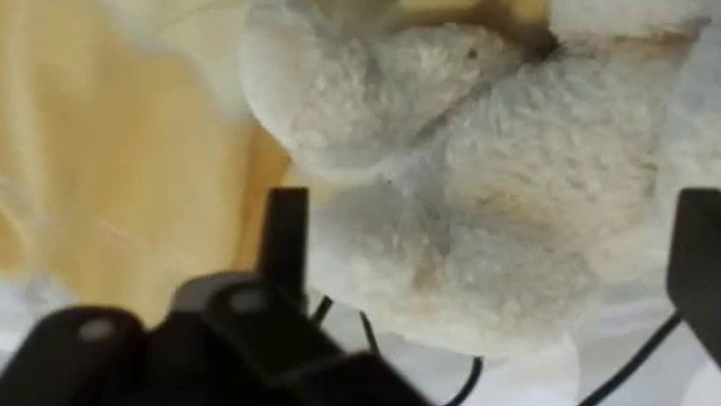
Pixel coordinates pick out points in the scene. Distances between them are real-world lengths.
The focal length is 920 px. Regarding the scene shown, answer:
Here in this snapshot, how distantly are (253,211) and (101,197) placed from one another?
2.29 inches

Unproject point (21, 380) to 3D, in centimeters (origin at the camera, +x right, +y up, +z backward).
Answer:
(-3.8, -2.0, -10.4)

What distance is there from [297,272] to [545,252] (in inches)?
5.20

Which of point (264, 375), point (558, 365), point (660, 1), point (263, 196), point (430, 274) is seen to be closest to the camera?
point (264, 375)

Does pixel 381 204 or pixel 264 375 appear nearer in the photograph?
pixel 264 375

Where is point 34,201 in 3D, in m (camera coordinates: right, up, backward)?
(-0.126, 0.001, -0.351)

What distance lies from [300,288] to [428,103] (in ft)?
0.472

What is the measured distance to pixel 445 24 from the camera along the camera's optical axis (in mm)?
268

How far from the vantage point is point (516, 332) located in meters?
0.252

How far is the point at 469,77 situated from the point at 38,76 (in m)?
0.145

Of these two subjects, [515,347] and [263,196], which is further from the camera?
[263,196]

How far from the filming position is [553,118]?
0.240m

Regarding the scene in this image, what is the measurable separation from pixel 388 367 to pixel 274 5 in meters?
0.179

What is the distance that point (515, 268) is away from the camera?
0.249 m

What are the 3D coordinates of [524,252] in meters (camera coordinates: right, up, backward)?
(0.044, -0.013, -0.251)

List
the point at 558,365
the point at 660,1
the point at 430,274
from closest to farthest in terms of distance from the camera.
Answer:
the point at 660,1, the point at 430,274, the point at 558,365

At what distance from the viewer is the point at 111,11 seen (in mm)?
279

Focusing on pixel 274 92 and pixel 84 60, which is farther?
pixel 84 60

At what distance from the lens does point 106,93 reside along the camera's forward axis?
12.08 inches

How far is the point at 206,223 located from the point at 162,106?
6.2cm

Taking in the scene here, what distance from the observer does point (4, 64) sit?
0.300 m

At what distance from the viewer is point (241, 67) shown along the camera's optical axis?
266 millimetres

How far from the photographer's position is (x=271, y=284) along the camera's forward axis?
127 millimetres
